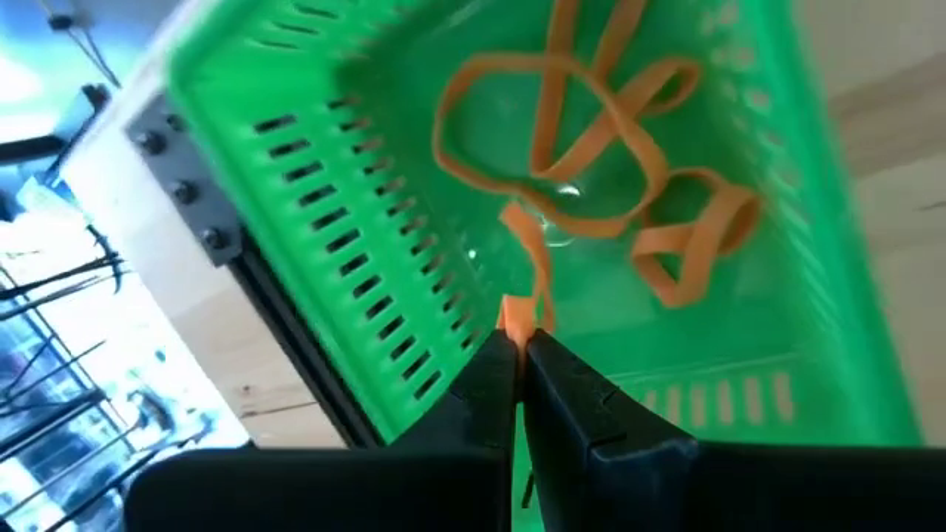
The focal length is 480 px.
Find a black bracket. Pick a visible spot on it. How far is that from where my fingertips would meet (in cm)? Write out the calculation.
Where the fingertips would meet: at (520, 353), depth: about 11.0 cm
Black bracket: at (155, 130), depth: about 16.9 cm
Ahead = object depth - fingertip depth = 16.9 - 11.0 = 5.9 cm
Right of the fingertips: about -12.4 cm
Down from the fingertips: about -6.9 cm
Total distance = sqrt(ahead^2 + right^2 + down^2) = sqrt(5.9^2 + (-12.4)^2 + (-6.9)^2) = 15.4 cm
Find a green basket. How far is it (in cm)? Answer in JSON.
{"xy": [311, 79], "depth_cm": 13.0}
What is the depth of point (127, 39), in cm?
139.8
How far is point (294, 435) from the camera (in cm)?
25.8
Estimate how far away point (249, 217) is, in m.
0.115
